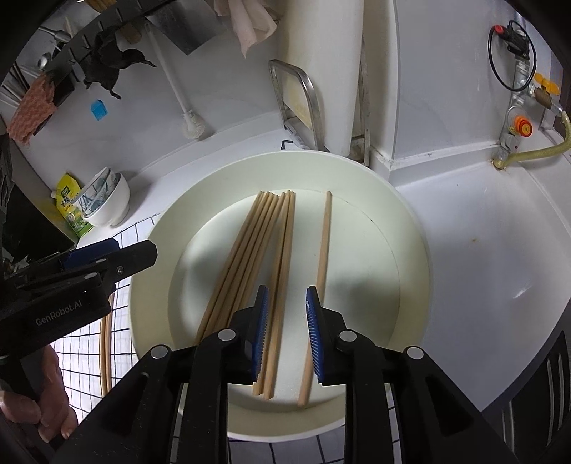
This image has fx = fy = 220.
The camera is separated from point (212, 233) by 0.277 metres.
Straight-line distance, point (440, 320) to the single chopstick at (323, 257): 0.149 metres.
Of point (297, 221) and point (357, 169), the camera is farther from point (297, 221).
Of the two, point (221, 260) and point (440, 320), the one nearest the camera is point (440, 320).
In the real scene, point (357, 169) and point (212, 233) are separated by 0.195 metres, point to point.
